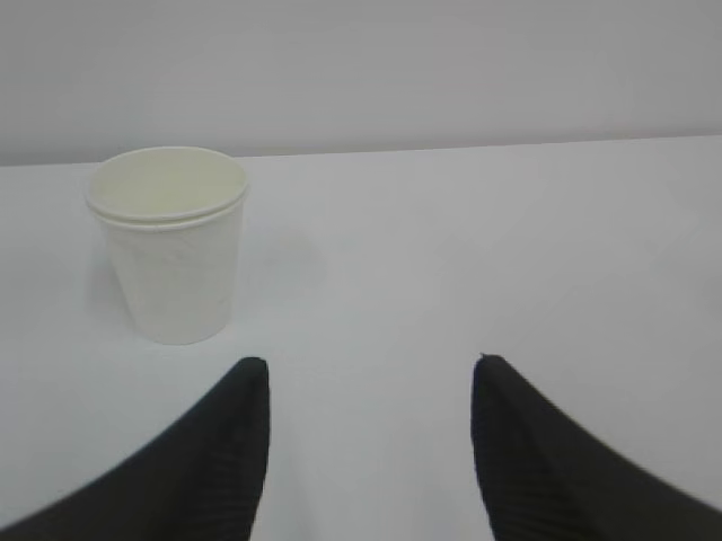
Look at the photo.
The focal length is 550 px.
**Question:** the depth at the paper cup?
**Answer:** About 29.4 cm.

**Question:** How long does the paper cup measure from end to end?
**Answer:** About 10.2 cm.

